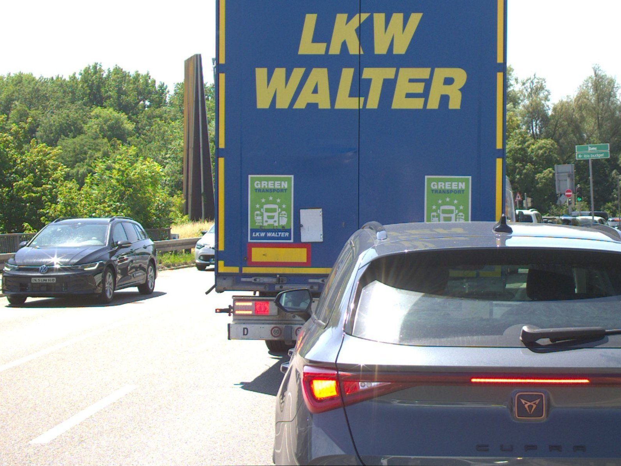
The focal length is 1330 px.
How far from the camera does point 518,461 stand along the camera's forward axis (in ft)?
13.7

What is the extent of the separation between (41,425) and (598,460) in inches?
236

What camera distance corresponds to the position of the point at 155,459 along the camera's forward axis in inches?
322

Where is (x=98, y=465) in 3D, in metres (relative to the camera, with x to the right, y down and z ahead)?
(-1.27, 1.38, 7.99)

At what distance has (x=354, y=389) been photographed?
429 centimetres

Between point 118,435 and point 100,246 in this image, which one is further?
point 100,246

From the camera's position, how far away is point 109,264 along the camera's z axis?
22.6 metres

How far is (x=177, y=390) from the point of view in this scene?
37.5ft

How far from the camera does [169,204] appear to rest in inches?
1804

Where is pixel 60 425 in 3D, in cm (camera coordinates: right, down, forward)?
(-179, 136, 952)

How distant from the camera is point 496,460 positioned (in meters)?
4.17

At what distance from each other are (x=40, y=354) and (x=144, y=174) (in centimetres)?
3064

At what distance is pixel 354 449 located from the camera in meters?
4.29

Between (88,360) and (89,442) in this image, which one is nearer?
(89,442)

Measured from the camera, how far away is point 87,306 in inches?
854

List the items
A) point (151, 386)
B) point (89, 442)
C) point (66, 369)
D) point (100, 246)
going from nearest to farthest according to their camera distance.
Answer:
point (89, 442) < point (151, 386) < point (66, 369) < point (100, 246)

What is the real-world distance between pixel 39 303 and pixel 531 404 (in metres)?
19.2

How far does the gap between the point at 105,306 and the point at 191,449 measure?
1336cm

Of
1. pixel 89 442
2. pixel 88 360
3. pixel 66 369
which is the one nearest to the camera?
pixel 89 442

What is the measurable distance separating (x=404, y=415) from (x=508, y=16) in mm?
7686

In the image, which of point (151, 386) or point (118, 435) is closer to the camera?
point (118, 435)

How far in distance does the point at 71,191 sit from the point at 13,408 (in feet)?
120

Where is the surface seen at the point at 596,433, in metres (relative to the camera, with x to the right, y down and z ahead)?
(0.91, 0.63, 4.21)
